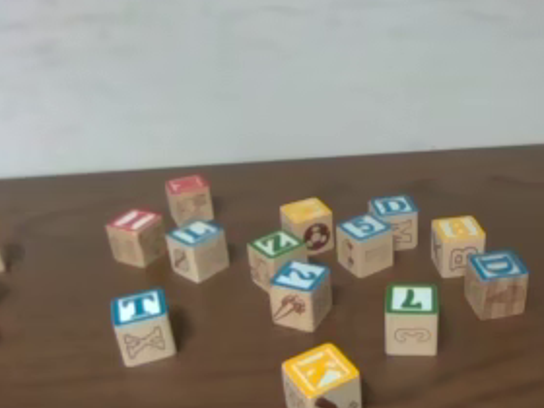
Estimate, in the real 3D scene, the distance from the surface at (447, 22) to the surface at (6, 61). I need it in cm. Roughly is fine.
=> About 39 centimeters.
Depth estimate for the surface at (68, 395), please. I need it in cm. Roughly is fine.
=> 36 centimeters.
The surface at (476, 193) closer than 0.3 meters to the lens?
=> No.
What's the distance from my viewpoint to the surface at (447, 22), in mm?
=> Maybe 568 millimeters.
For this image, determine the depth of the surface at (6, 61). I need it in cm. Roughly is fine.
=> Its depth is about 60 centimeters.
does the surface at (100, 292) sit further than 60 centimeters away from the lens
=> No.
